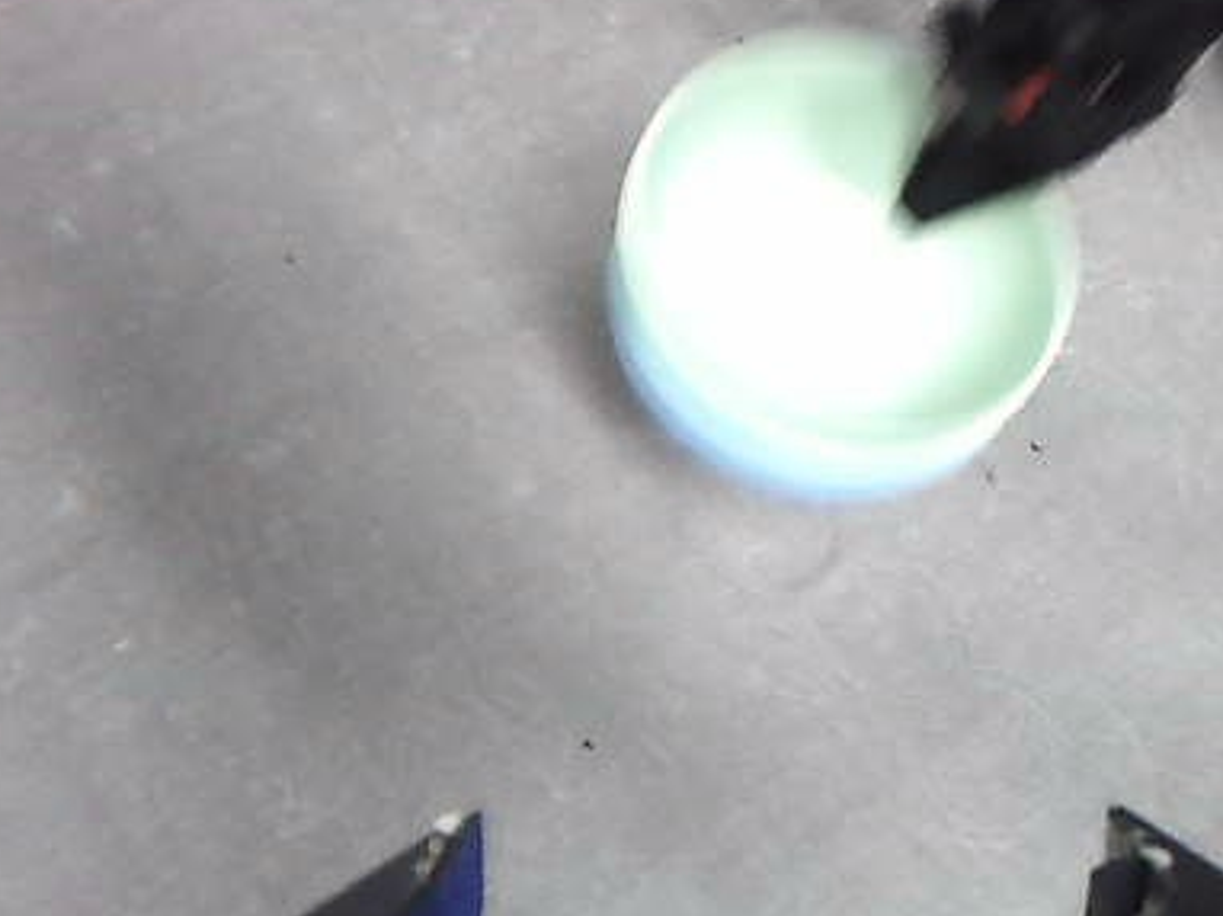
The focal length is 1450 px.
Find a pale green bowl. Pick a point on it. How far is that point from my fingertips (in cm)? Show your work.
Where the fingertips would meet: at (791, 863), depth ~ 13.3 cm
Pale green bowl: at (827, 344), depth ~ 50.3 cm
Ahead = object depth - fingertip depth = 50.3 - 13.3 = 37.0 cm
Right of the fingertips ~ 1.2 cm
Down from the fingertips ~ -10.5 cm
Distance = sqrt(ahead**2 + right**2 + down**2) = sqrt(37.0**2 + 1.2**2 + (-10.5)**2) = 38.5 cm
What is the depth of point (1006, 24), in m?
0.42
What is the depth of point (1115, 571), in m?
0.56
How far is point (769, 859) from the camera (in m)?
0.50
